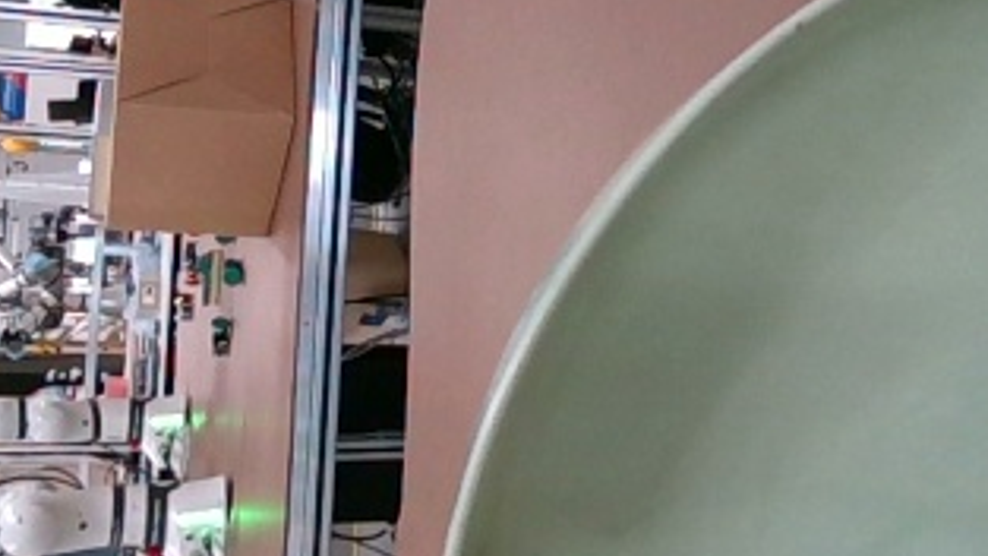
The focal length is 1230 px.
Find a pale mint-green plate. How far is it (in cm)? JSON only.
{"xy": [970, 443], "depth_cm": 19.7}
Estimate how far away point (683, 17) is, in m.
0.600
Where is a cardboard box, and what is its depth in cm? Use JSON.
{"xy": [197, 118], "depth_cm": 180.1}
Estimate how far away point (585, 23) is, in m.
0.723
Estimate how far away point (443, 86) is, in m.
1.006
